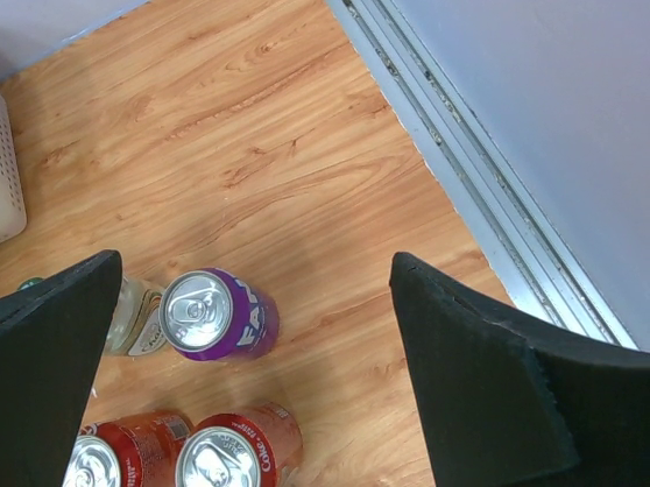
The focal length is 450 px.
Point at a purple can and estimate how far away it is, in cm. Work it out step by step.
Location: (216, 317)
Edge pixels: (219, 269), (219, 359)
Apparent size = 359 - 269 = 90 px
True size ~ 6.0 cm
Distance from the camera = focal length * true size / apparent size = 450 * 6.0 / 90 = 30.0 cm
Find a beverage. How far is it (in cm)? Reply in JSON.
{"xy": [249, 446], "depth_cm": 27.0}
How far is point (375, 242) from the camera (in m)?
0.407
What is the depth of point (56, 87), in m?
0.558
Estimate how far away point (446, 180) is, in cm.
42.3
